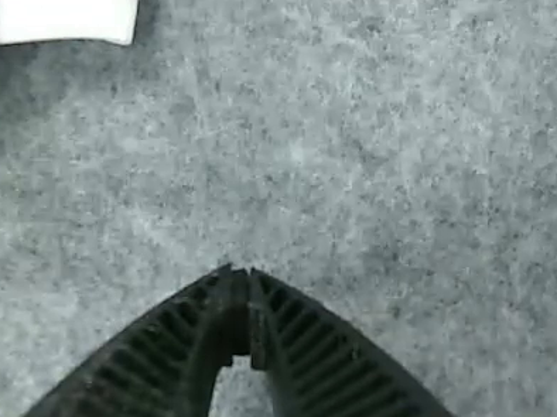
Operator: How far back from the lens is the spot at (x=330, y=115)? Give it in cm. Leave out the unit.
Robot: 15.4
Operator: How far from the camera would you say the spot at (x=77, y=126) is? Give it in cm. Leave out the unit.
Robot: 15.0
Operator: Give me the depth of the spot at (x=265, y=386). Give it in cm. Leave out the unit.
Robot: 15.0
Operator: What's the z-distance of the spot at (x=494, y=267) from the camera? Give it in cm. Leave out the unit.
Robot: 15.7
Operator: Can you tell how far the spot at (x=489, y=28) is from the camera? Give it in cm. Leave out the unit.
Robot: 15.8
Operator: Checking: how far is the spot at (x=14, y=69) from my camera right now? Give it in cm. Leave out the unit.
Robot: 14.9
